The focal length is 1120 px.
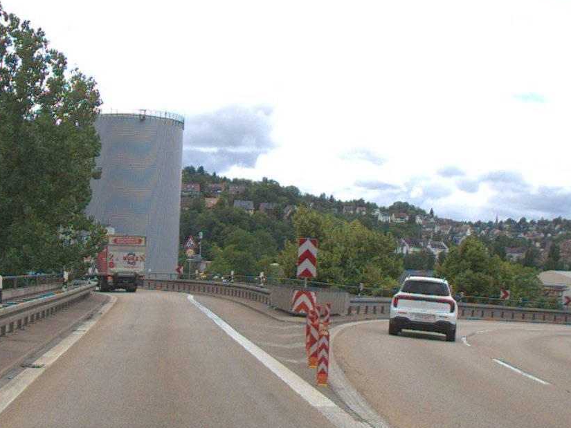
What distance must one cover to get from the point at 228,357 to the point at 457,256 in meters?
56.2

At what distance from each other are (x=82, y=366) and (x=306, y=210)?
158 feet

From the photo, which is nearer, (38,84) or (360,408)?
(360,408)

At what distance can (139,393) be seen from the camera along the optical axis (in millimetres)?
13469

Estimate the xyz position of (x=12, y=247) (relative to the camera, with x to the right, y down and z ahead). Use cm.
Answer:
(-1059, 124, 4259)

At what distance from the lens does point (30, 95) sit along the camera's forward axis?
1748 inches

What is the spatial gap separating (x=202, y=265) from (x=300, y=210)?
11.4 m

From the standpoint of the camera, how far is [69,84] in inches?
1907

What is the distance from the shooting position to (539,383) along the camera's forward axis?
727 inches

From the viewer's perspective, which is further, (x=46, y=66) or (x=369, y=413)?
(x=46, y=66)

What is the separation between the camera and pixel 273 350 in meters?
21.9

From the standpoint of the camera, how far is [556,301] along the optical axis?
71239mm

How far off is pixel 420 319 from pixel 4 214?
19.7 metres

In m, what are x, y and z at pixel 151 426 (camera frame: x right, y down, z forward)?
(-1.29, 1.96, 10.66)

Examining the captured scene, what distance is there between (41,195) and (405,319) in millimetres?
18569

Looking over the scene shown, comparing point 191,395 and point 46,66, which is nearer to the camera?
point 191,395

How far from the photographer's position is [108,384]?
1449 cm

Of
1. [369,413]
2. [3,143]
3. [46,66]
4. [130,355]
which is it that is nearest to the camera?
[369,413]

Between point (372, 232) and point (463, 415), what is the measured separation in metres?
51.4

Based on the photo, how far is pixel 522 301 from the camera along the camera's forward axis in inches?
2583

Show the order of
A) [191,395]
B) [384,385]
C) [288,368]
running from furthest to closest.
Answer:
[288,368] → [384,385] → [191,395]

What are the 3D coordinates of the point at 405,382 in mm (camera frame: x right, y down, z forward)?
(1736, 2344, 16450)

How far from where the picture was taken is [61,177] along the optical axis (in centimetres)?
4580
